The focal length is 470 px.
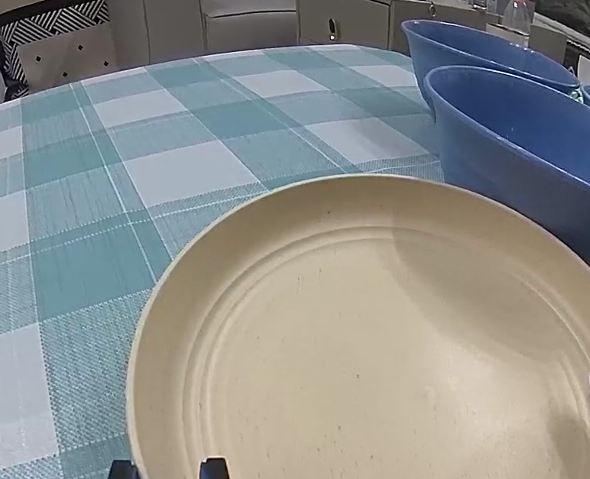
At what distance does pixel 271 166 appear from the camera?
0.33 meters

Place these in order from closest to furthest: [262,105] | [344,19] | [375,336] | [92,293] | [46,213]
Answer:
1. [375,336]
2. [92,293]
3. [46,213]
4. [262,105]
5. [344,19]

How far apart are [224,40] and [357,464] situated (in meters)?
1.45

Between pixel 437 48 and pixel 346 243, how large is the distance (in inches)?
8.70

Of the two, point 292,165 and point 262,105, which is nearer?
point 292,165

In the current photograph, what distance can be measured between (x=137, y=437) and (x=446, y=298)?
0.15m

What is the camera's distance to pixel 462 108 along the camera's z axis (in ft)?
0.92

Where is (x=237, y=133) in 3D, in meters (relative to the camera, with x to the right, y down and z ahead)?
(-0.042, -0.085, 0.368)

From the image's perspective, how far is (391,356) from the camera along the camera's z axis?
0.18m

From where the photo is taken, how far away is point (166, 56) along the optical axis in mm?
1350

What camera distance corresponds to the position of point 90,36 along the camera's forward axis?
5.988 ft

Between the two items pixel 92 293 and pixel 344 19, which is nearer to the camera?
pixel 92 293

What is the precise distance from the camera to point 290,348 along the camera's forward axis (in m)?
0.17

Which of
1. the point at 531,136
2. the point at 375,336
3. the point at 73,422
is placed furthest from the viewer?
the point at 531,136

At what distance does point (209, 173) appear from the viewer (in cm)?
31.3

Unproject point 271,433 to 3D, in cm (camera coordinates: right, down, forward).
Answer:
(-0.6, 6.4, 14.7)

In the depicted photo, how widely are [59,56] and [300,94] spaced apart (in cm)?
182.1

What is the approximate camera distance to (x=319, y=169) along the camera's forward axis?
1.071ft

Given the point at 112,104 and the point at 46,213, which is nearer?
the point at 46,213

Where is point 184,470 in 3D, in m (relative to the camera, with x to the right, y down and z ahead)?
(-0.031, 0.069, 0.125)

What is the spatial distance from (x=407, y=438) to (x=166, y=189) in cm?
21.3

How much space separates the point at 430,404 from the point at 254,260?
9.1 cm

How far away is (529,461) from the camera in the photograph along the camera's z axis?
152 mm
